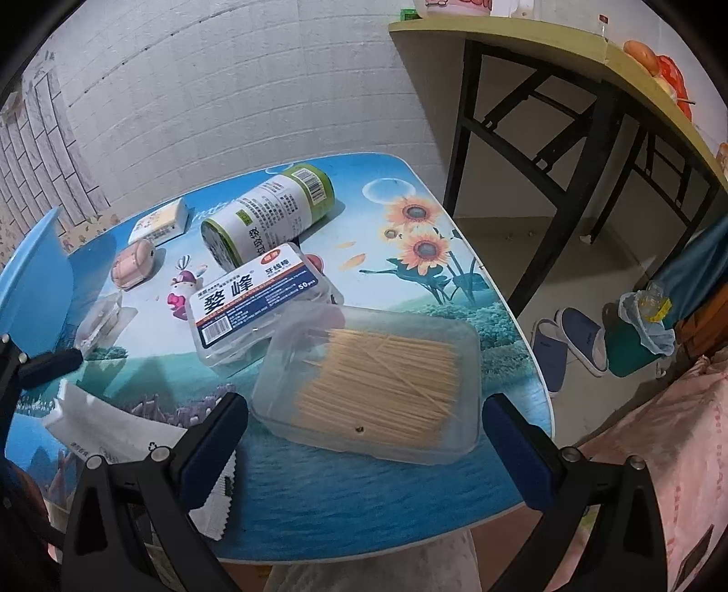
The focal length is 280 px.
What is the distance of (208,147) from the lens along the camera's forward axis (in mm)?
557

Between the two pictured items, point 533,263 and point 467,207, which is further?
point 467,207

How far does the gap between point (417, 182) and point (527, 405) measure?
0.222 m

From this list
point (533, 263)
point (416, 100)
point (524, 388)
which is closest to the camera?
point (524, 388)

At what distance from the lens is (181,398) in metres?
0.131

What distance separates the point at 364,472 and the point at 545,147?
51.1 cm

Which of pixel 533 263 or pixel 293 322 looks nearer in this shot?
pixel 293 322

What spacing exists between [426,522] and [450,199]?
806 mm

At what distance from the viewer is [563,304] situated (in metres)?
0.809

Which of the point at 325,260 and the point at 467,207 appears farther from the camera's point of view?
the point at 467,207

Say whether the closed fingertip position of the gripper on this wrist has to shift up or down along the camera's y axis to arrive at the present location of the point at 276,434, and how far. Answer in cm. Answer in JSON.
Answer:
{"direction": "down", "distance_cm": 2.1}

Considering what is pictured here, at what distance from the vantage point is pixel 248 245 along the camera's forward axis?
6.23 inches

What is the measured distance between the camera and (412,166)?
742 mm

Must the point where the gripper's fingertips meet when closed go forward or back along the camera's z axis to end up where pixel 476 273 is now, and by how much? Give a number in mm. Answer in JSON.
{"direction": "forward", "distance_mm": 49}

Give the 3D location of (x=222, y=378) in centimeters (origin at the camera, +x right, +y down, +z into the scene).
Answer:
(-8.0, 3.7, 13.9)

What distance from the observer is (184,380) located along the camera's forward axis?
0.138m

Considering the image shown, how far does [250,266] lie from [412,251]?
0.358 feet

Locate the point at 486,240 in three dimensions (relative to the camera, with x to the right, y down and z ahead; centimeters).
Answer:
(48.2, -28.6, 100.6)

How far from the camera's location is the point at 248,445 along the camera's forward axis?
118 millimetres

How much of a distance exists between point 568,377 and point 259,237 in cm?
89.4

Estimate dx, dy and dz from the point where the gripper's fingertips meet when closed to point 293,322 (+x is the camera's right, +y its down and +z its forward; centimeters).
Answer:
(-3.7, -3.2, 0.7)

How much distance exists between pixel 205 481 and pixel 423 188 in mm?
271

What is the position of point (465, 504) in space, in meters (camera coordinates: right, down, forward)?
(0.046, 0.087, 0.098)

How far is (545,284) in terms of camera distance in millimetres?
860

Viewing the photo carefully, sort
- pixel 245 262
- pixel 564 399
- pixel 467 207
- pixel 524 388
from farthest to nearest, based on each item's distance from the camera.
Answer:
pixel 467 207
pixel 564 399
pixel 245 262
pixel 524 388

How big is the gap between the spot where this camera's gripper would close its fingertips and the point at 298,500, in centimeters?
6.3

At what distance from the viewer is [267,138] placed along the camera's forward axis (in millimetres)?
589
